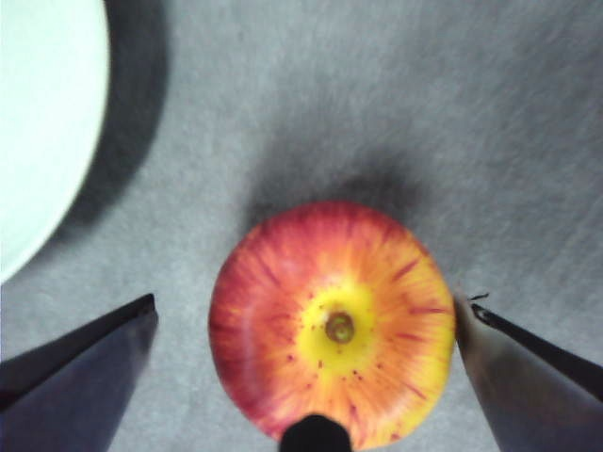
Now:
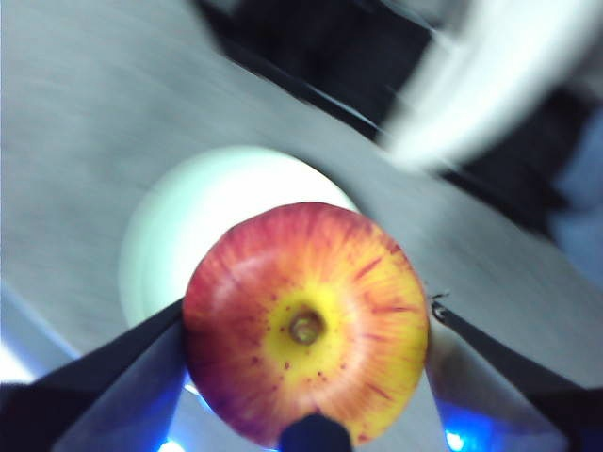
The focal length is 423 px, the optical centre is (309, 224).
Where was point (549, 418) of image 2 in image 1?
on the gripper
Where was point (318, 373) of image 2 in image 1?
moved
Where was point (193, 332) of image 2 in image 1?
moved
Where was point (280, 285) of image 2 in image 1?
moved
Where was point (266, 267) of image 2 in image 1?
moved
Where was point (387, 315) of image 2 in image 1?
moved
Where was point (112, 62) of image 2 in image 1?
out of view
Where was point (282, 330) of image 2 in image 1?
moved
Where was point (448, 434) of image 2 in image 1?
moved
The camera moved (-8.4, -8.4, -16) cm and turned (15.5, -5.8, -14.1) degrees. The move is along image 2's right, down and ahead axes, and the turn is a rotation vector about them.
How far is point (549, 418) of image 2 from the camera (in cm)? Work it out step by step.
Match in image 1: it moves with the camera, so can't triangulate
Estimated depth ≈ 8.0 cm
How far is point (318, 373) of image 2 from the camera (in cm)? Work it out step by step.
Match in image 1: it moved, so can't triangulate
Estimated depth ≈ 11.8 cm
